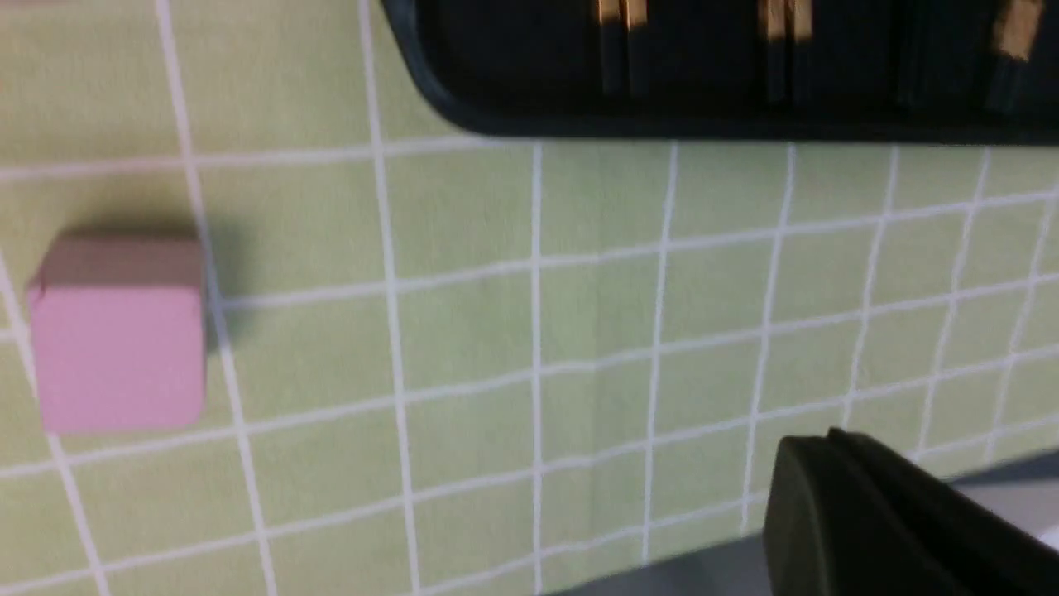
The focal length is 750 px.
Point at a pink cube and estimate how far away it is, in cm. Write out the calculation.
Location: (120, 340)
Endpoints: (113, 226), (121, 431)
Size in pixels = √((121 − 113)² + (431 − 226)²) = 205 px
Actual size ≈ 5.3 cm
Distance from the camera = focal length × actual size / size in pixels = 750 × 5.3 / 205 = 19.4 cm
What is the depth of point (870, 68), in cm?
26.0
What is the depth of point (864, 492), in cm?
9.8
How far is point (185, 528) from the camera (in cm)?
24.0
